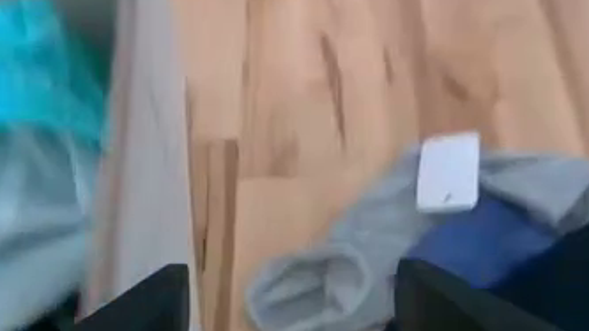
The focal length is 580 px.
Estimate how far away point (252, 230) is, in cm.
35.7
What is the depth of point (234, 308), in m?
0.333
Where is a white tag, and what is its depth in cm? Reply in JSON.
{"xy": [448, 174], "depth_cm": 33.7}
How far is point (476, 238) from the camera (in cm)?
31.6
